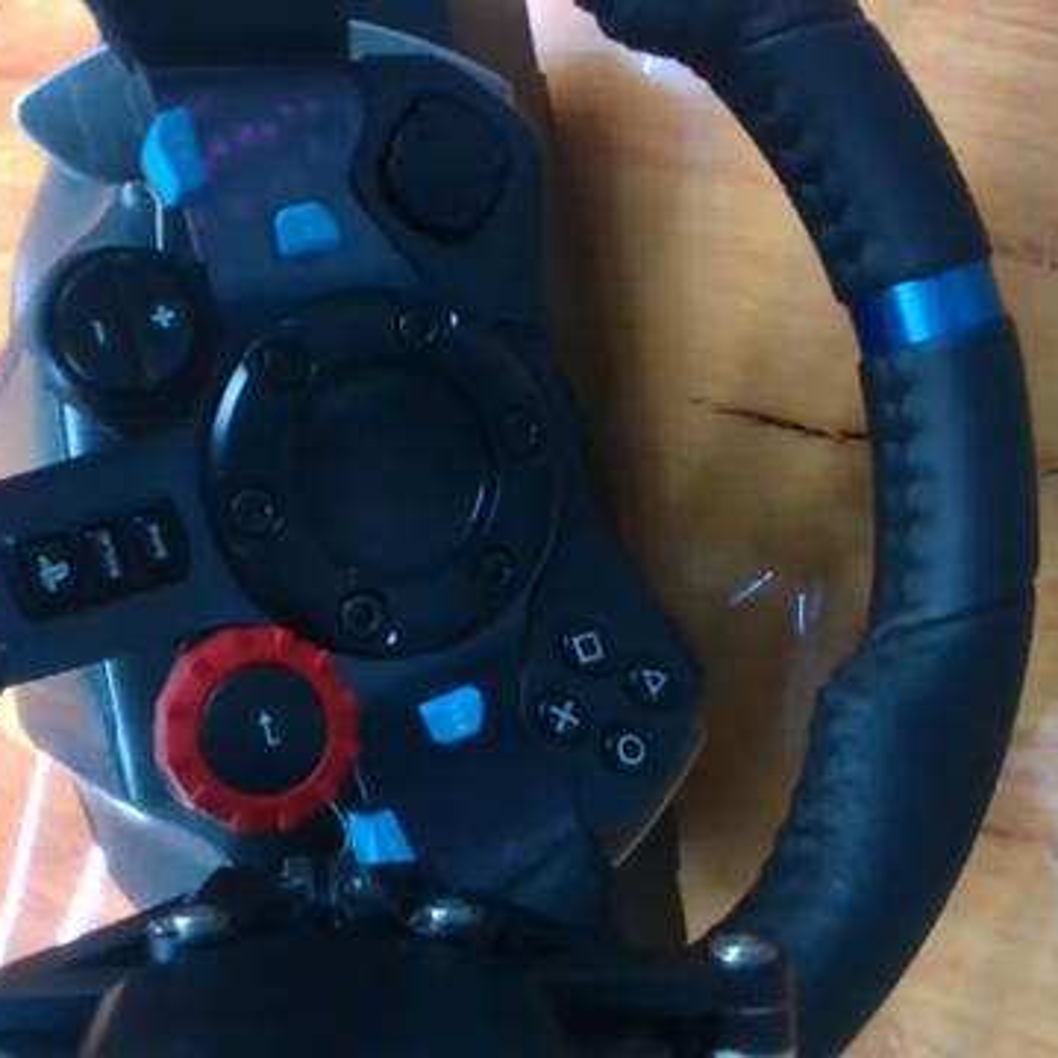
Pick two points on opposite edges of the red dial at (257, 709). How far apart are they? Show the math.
True span ≈ 3.7 cm
Edge pixels: (257, 630), (257, 830)
Span in pixels = 830 - 630 = 200 px
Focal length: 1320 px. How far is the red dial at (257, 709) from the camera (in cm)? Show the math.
Depth = focal length * true span / span in pixels = 1320 * 3.7 / 200 = 24.4 cm
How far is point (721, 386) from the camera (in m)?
0.369
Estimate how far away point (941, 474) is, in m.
0.251
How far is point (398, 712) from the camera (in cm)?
26.3
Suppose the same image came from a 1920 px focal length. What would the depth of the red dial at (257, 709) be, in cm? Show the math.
Depth = focal length * true span / span in pixels = 1920 * 3.7 / 200 = 35.5 cm
